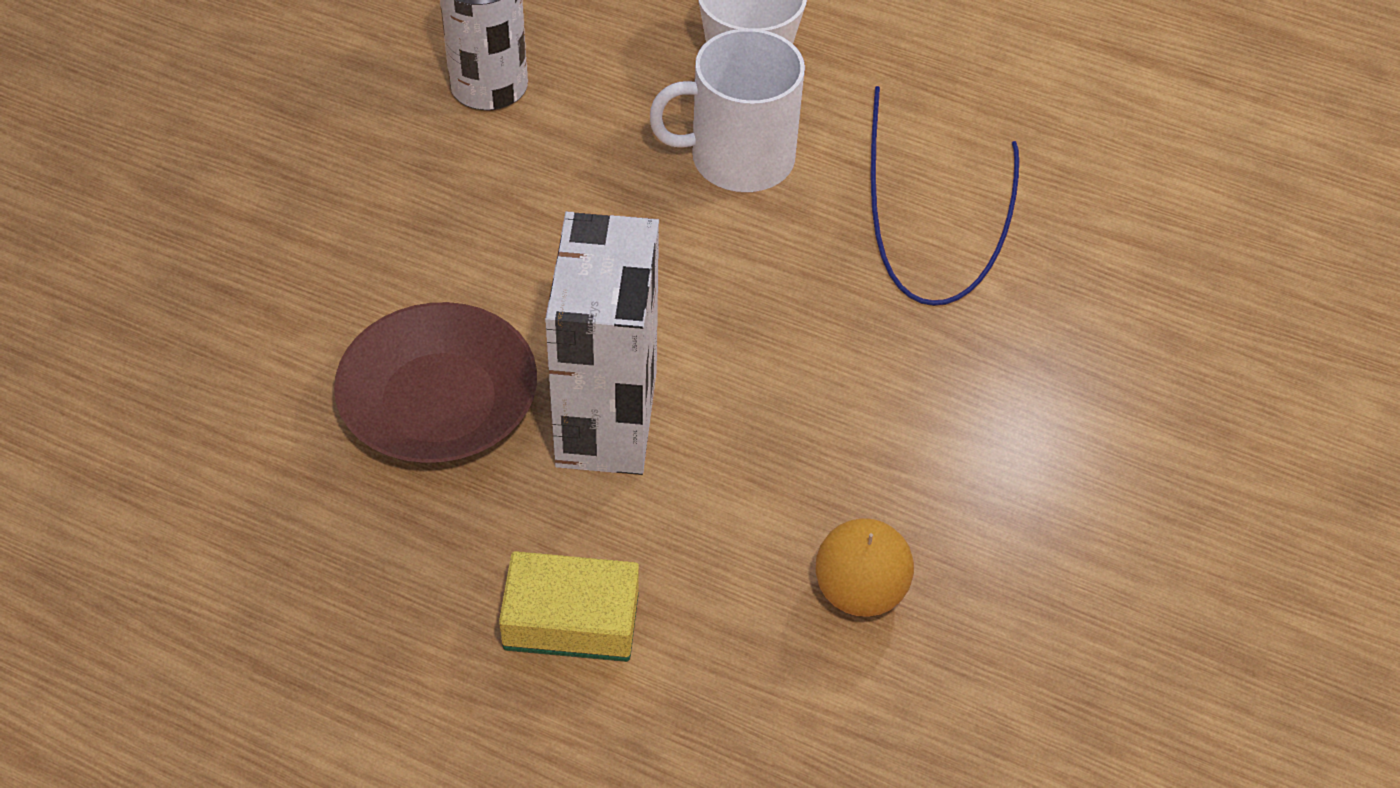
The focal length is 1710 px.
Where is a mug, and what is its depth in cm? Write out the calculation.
Location: (737, 127)
Edges: (696, 166), (796, 48)
Size in the image = √((796 − 696)² + (166 − 48)²) = 155 px
True size ≈ 12.4 cm
Depth = focal length × true size ÷ size in the image = 1710 × 12.4 ÷ 155 = 136.8 cm
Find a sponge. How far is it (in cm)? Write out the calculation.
Location: (570, 606)
Edges: (503, 600), (635, 612)
Size in the image = √((635 − 503)² + (612 − 600)²) = 133 px
True size ≈ 8.7 cm
Depth = focal length × true size ÷ size in the image = 1710 × 8.7 ÷ 133 = 111.9 cm
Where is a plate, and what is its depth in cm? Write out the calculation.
Location: (435, 382)
Edges: (335, 382), (536, 382)
Size in the image = 536 − 335 = 201 px
True size ≈ 14.5 cm
Depth = focal length × true size ÷ size in the image = 1710 × 14.5 ÷ 201 = 123.4 cm
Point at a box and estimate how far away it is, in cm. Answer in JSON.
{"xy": [603, 341], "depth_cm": 110.4}
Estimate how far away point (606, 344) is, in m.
1.106
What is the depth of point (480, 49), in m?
1.382
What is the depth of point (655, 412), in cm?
125.8
